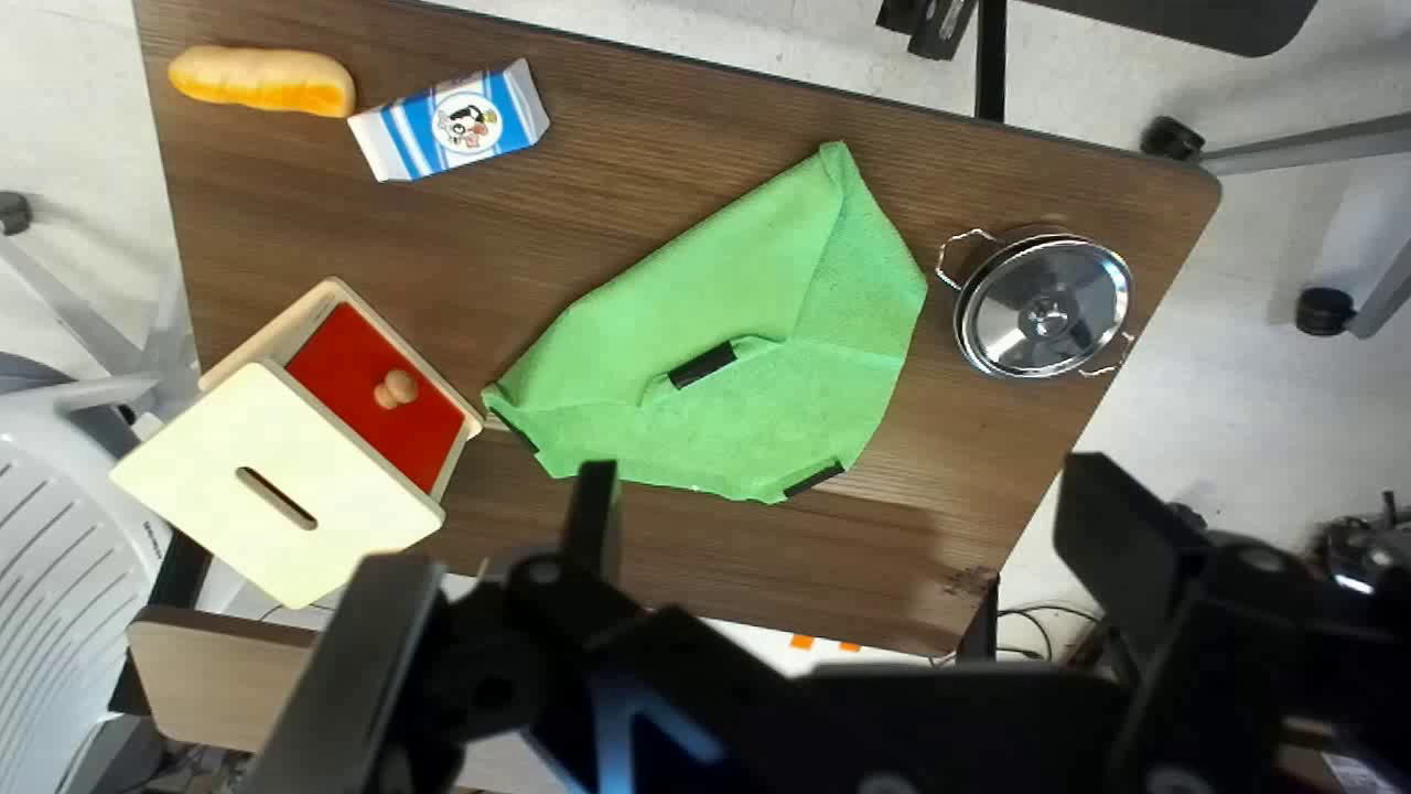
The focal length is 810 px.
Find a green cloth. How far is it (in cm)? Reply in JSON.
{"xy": [790, 282], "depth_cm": 52.0}
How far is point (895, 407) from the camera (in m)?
0.58
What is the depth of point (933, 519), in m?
0.64
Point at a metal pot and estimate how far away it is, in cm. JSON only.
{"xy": [1045, 290], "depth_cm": 48.4}
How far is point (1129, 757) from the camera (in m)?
0.08
